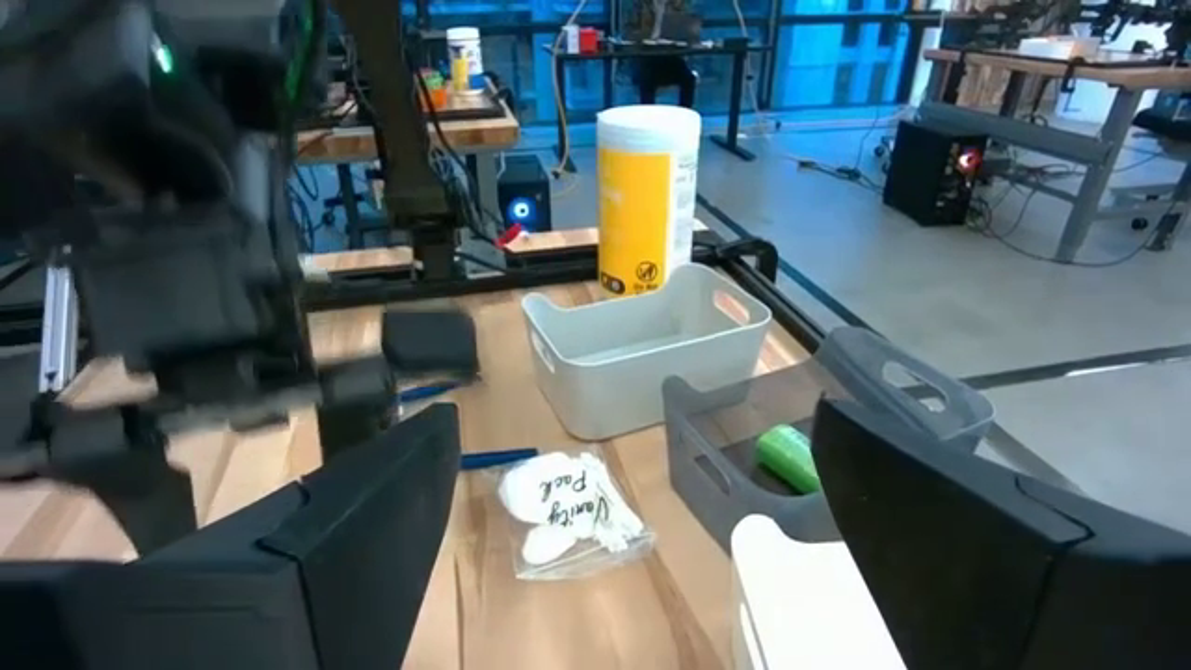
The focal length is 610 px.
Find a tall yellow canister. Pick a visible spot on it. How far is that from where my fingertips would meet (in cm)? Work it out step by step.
Where the fingertips would meet: at (651, 436), depth ≈ 10.9 cm
Tall yellow canister: at (646, 133), depth ≈ 59.2 cm
Ahead = object depth - fingertip depth = 59.2 - 10.9 = 48.3 cm
Right of the fingertips ≈ 4.2 cm
Down from the fingertips ≈ -21.3 cm
Straight-line distance = sqrt(ahead^2 + right^2 + down^2) = sqrt(48.3^2 + 4.2^2 + (-21.3)^2) = 53.0 cm
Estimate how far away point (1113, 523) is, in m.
0.062
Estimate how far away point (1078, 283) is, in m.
2.753
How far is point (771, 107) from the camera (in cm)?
519.6
